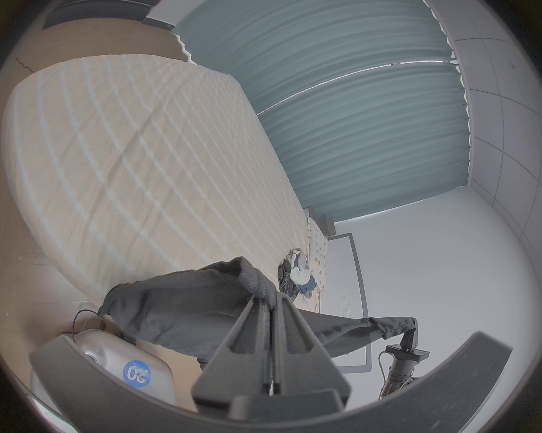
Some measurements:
depth from camera for the surface at x=277, y=165
Measure in millimeters.
Answer:
1269 millimeters
Compute the depth of the surface at x=275, y=196 in camera coordinates. Measure in millimeters.
Answer:
1028 millimeters
Need to know the nearer one: the surface at x=275, y=279 or the surface at x=329, y=161.
Answer:
the surface at x=275, y=279
What's the range from the camera to the surface at x=250, y=111 (millimeters)?
Answer:
1042 millimeters
How far into the scene is the surface at x=184, y=168, counting from the camera (millimeters)?
Answer:
417 millimeters
